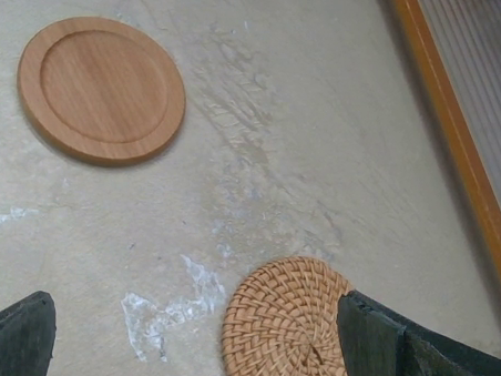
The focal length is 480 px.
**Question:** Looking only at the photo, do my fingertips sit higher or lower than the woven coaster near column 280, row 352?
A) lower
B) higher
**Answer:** B) higher

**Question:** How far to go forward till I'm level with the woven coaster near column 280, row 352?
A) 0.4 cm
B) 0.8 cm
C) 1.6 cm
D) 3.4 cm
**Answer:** D) 3.4 cm

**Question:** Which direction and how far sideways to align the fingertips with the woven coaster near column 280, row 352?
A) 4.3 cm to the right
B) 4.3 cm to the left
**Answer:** A) 4.3 cm to the right

